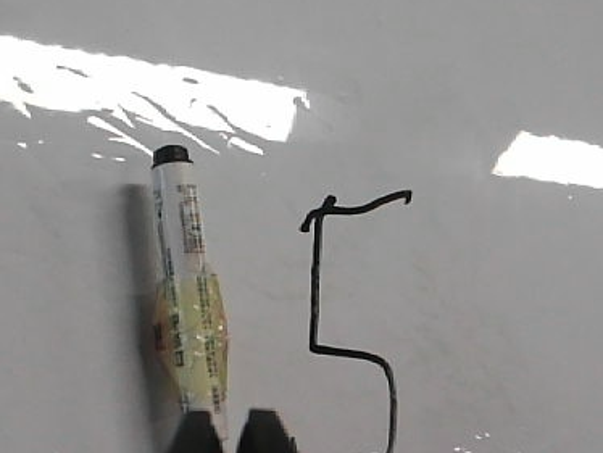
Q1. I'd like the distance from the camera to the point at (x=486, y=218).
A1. 0.392 m.

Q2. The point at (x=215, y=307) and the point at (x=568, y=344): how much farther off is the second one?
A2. 0.125 m.

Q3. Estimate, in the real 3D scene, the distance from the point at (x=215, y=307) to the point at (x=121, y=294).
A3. 0.034 m.

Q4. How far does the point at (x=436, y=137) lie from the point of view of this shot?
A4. 0.385 m.

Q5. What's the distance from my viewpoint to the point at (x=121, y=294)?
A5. 0.280 m.

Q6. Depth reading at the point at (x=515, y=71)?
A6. 0.425 m.

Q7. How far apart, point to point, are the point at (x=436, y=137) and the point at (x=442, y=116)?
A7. 0.012 m.

